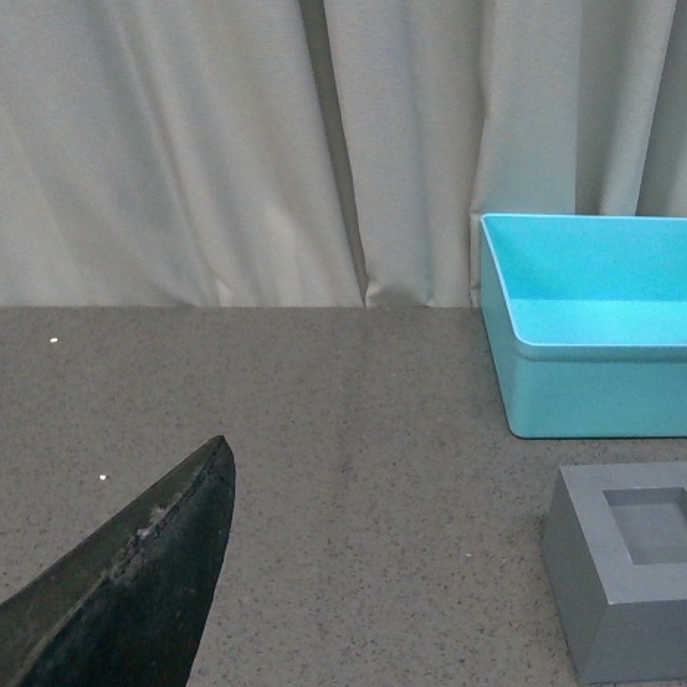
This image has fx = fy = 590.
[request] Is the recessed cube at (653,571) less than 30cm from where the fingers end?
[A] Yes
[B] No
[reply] A
